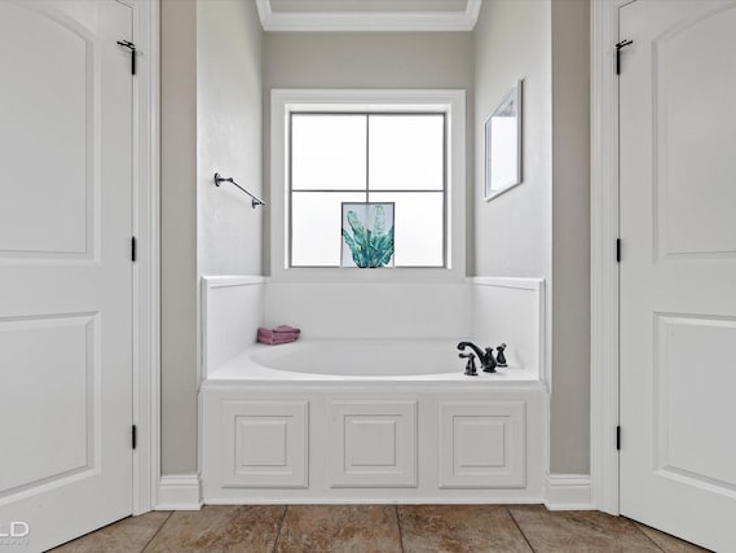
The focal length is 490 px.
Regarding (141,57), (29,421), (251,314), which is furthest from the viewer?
(251,314)

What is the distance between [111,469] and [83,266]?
0.77 metres

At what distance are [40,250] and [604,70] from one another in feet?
7.12

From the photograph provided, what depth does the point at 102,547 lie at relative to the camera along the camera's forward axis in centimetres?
164

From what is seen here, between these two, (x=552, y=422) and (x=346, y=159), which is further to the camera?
(x=346, y=159)

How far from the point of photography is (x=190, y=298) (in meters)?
1.94

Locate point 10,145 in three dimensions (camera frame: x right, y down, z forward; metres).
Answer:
(-1.13, -0.41, 1.51)

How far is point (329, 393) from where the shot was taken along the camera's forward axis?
6.50 feet

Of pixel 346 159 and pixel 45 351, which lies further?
pixel 346 159

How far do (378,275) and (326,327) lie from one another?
47cm

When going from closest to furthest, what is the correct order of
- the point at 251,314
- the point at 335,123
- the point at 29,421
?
the point at 29,421 → the point at 251,314 → the point at 335,123

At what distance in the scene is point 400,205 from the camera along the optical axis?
11.0ft

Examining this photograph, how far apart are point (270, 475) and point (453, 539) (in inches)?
29.3

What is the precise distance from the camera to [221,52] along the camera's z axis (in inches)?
89.7

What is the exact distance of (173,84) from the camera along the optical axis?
6.32 feet

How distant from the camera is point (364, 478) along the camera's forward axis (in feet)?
6.47

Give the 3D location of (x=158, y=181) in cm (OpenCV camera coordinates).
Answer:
(-83, -38, 191)

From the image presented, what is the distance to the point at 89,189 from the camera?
172cm

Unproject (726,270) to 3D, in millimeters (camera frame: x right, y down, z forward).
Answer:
(1166, -21, 1615)

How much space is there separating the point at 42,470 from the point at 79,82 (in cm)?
134

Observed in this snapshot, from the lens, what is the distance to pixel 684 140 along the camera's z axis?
1726 millimetres

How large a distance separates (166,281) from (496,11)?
2266 millimetres

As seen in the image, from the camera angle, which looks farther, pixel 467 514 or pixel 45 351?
pixel 467 514
